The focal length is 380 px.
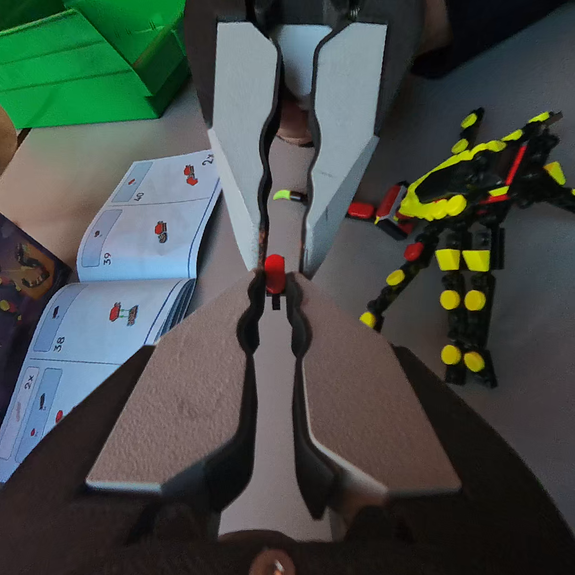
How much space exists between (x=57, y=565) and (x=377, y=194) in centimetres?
22.7

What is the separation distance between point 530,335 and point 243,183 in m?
0.14

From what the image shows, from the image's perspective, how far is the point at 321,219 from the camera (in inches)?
5.96

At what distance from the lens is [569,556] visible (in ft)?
0.18

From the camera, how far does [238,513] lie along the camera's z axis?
0.526ft

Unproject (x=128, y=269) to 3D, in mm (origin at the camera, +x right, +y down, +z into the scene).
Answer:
(-113, -12, 265)

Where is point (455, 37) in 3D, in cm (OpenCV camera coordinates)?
(10.8, -16.1, 26.0)

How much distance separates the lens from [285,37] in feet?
0.56

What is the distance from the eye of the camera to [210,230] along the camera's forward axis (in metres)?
0.27

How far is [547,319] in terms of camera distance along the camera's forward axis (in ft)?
0.55

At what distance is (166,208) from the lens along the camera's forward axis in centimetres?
28.8

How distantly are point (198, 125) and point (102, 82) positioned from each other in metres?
0.10

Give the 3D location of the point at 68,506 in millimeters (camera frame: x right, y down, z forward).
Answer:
(-35, 35, 58)

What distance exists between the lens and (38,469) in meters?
0.06

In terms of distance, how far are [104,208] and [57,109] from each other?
0.20 metres

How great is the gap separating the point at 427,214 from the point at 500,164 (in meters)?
0.03

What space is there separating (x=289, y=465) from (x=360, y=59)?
0.17 metres

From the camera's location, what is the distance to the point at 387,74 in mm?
150
